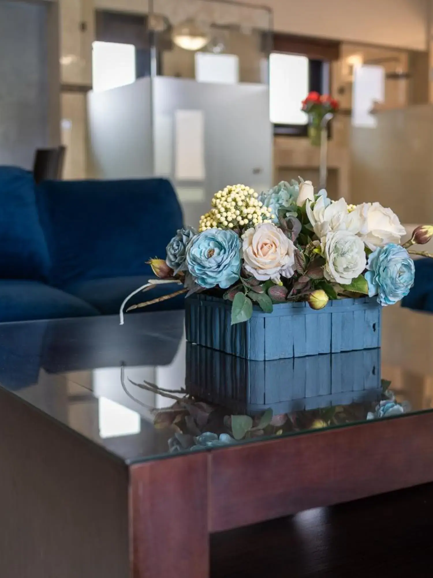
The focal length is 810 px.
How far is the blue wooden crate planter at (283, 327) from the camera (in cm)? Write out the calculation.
Opposite edges: (184, 326), (380, 331)
Actual size ≈ 33.8 cm
Size in the image = sqrt((380 - 184)^2 + (331 - 326)^2) = 196 px
Distance = focal length * actual size / size in the image = 810 * 33.8 / 196 = 139.7 cm
